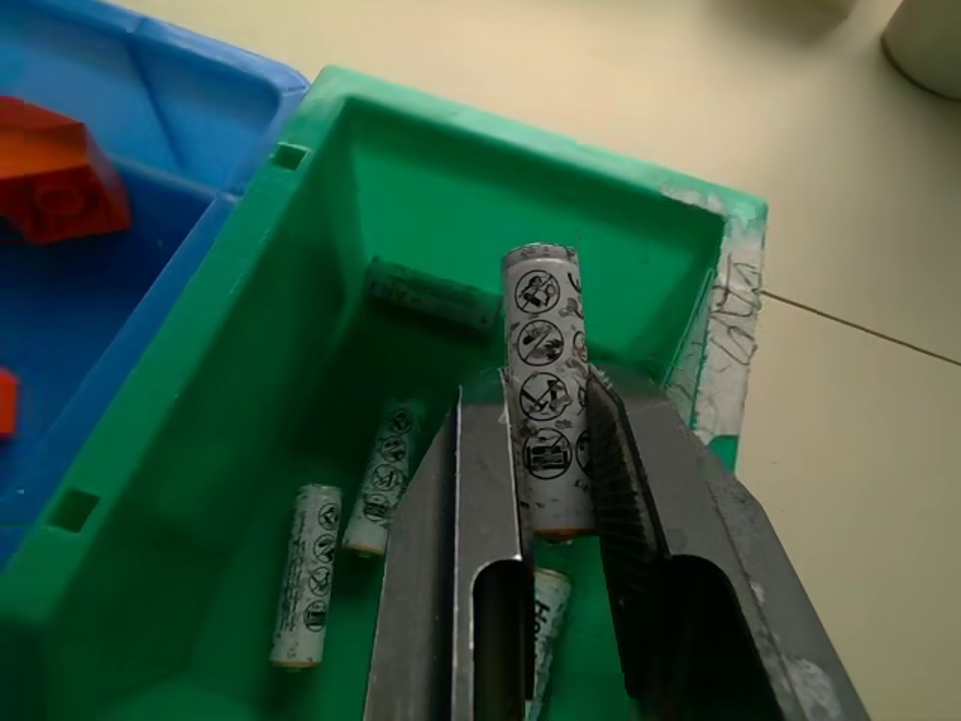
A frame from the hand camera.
How long is the battery at x=305, y=594? Tell me briefly.
around 46 millimeters
Looking at the picture, what's the actual width of the battery at x=305, y=594? Tell me briefly.
Somewhere near 12 millimeters.
Please report the distance between the lens and the battery at x=305, y=594. Tell me briefly.
Around 155 millimeters.
